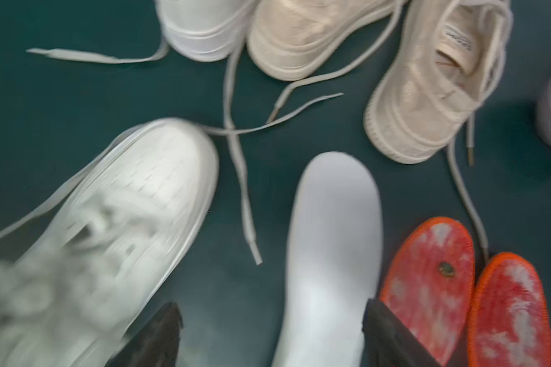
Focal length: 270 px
Starting at the sneaker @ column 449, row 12 and applying the offset to the shoe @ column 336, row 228 twice, on which side of the shoe do you land, left or right?
(a) left
(b) right
a
In a left-right flipped copy of this picture, which side would the sneaker be on relative to the shoe, right or left?
(a) right
(b) left
b
Pulling a blind down over this picture from the top, which disappears first: the shoe or the sneaker?
(a) the shoe
(b) the sneaker
b
